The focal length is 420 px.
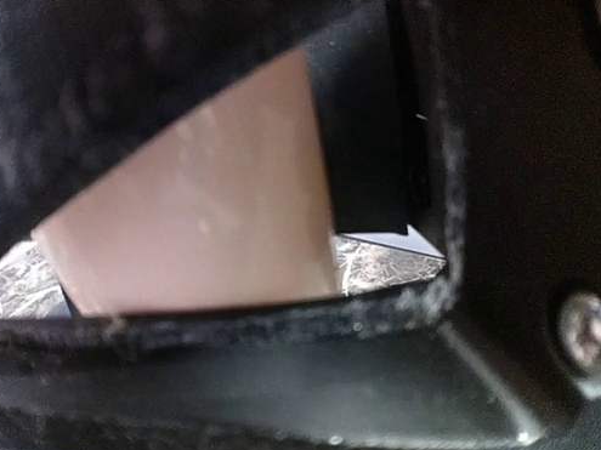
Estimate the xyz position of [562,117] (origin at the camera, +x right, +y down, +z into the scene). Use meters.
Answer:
(0.019, -0.008, 0.025)

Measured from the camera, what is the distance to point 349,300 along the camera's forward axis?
0.140ft

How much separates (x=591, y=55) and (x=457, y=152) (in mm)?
13

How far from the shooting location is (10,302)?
456 mm

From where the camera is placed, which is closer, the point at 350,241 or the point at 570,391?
the point at 570,391

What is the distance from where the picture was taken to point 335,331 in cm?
4.0

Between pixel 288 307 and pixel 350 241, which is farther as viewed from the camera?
pixel 350 241

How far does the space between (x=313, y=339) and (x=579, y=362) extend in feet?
0.085

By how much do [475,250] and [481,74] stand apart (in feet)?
0.047

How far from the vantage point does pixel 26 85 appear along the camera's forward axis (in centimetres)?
2.3

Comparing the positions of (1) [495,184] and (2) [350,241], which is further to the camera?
(2) [350,241]

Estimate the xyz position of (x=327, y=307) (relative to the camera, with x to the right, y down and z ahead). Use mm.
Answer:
(3, 8, 42)

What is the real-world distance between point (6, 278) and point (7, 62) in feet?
2.093

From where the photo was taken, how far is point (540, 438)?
31 mm

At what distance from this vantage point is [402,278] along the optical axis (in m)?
0.510

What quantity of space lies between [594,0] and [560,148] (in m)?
0.011

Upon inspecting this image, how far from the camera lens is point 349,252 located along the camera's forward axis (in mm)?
561

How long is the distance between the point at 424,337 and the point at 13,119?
40 mm

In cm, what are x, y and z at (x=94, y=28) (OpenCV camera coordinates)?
(-1.3, -1.2, 2.2)

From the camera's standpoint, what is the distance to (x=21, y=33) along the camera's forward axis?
2.1 centimetres

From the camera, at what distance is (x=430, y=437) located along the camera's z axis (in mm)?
31
